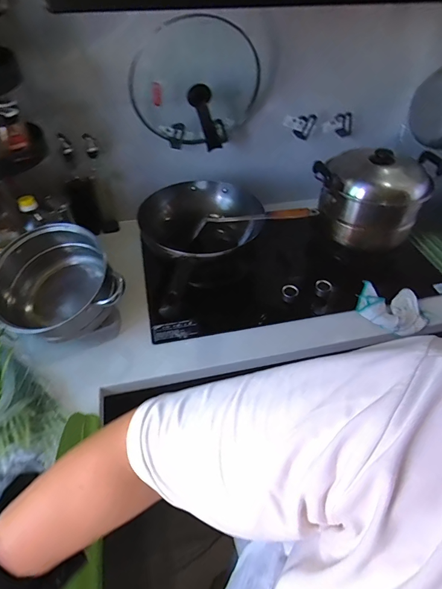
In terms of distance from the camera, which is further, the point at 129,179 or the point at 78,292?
the point at 129,179

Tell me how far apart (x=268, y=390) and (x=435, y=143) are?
0.99m

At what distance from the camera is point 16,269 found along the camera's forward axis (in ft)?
2.50

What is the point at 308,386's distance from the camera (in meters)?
0.23

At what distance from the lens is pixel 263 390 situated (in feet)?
0.84

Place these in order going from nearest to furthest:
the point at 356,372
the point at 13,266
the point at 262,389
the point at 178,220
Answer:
the point at 356,372 → the point at 262,389 → the point at 13,266 → the point at 178,220

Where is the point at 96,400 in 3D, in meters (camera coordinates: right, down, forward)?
(-0.258, 0.218, 0.746)

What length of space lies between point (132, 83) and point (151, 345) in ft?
2.02

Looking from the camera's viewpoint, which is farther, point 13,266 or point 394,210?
point 394,210

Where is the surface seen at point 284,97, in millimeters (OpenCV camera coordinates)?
(207, -641, 1159)

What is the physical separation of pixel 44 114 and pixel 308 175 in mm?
742

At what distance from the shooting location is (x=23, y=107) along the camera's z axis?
85.4 cm

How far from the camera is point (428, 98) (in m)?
0.84

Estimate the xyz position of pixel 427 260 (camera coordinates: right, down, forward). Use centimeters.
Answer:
(55.0, -9.2, 96.4)

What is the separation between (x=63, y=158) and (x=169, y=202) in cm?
31.5

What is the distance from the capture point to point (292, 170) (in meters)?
1.11

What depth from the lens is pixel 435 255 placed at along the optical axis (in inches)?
38.97

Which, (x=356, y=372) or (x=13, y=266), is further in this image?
(x=13, y=266)

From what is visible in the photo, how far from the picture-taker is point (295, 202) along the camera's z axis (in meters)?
1.23

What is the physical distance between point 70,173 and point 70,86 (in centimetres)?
22.1

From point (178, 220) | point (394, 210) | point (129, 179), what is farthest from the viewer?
point (129, 179)

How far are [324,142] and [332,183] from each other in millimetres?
267

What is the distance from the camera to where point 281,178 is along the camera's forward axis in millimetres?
1164
